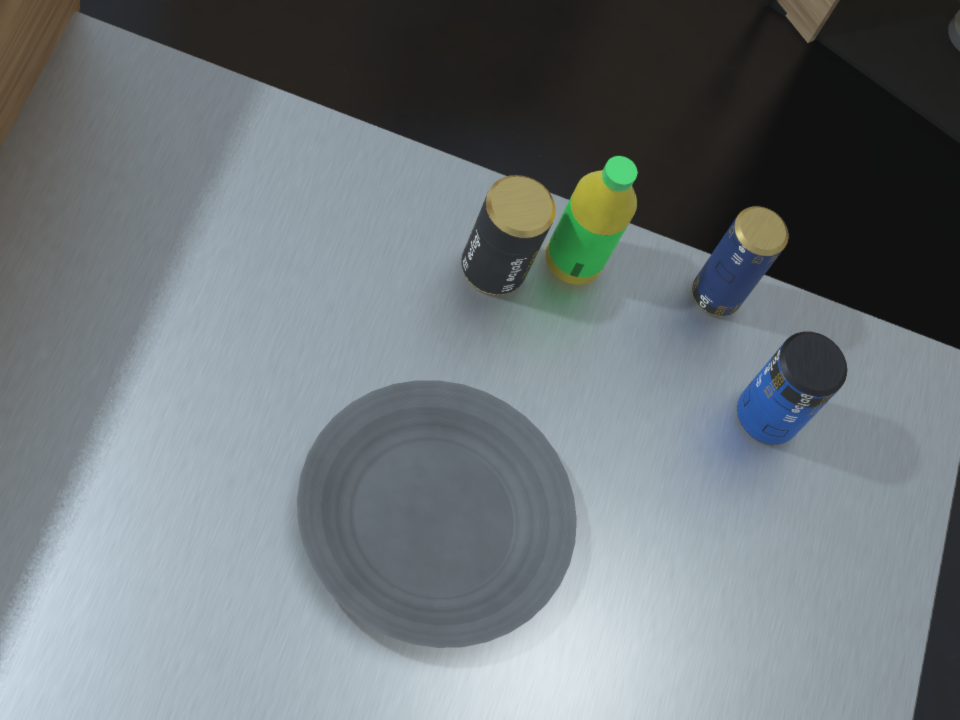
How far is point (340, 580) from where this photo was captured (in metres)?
1.48

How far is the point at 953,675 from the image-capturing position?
2.40 metres

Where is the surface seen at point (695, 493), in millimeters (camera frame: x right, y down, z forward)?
(204, 126, 1614)

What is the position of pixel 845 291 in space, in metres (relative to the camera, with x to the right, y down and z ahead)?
(0.567, -0.106, 2.646)

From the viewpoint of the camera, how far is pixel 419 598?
1.51 m

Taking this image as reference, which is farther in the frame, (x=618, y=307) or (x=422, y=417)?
(x=618, y=307)

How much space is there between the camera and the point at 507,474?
157.4cm

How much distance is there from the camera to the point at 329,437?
1536 mm

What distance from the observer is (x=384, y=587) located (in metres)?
1.50

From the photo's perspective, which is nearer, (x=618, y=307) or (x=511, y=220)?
(x=511, y=220)

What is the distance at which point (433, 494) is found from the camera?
1.55 m

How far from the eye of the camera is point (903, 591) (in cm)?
161.6

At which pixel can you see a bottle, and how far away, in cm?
[593, 222], 158.4 cm

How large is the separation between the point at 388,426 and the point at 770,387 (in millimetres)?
355

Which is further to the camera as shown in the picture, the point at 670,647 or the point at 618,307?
the point at 618,307

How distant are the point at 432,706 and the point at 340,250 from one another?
0.45m

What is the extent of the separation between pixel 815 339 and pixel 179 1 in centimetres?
140.5

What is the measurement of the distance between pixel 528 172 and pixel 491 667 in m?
1.25

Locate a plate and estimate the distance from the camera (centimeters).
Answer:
[436,514], 154.5 centimeters
